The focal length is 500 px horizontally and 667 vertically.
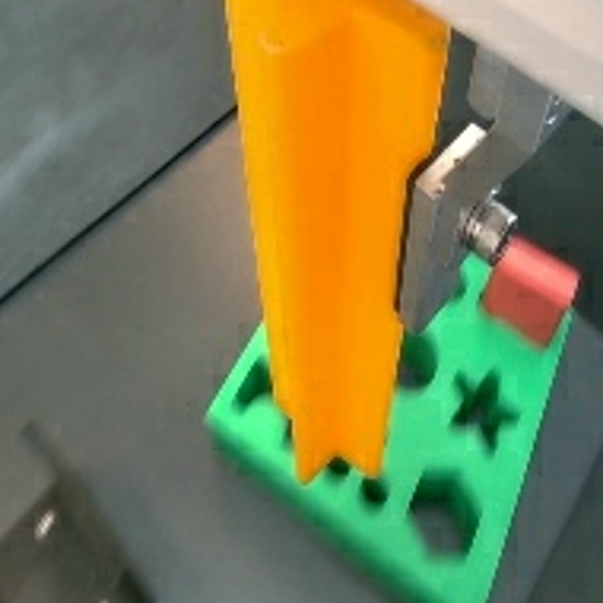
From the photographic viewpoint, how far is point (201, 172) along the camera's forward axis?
58.2 centimetres

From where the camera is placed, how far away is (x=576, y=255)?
456 mm

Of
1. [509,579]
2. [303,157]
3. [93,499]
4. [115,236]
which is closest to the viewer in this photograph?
[303,157]

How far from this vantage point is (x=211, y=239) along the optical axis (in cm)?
53.8

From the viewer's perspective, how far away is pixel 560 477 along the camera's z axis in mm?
405

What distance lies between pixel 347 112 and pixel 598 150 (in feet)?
1.258

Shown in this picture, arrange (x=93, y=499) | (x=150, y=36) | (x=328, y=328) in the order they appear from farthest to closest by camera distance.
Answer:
1. (x=150, y=36)
2. (x=93, y=499)
3. (x=328, y=328)

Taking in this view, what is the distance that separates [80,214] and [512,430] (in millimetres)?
457

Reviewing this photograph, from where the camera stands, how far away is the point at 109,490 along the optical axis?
420 mm

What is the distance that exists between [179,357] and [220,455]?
8.8 cm

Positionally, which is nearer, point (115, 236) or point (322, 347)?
point (322, 347)

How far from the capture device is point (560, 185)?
444 mm

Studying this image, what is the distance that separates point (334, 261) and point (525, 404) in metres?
0.302

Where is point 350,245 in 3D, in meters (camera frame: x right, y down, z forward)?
(0.014, -0.012, 0.141)

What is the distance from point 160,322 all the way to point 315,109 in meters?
0.409

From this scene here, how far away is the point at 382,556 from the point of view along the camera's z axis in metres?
0.340

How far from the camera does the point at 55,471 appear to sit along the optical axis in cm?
36.8

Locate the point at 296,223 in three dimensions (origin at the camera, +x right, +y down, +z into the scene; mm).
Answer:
(-1, -15, 128)

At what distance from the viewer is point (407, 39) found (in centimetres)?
10.0

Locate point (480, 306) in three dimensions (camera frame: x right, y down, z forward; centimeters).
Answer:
(15.8, 0.3, 42.7)

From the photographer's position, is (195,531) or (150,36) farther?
(150,36)

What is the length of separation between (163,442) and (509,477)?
28.7 cm
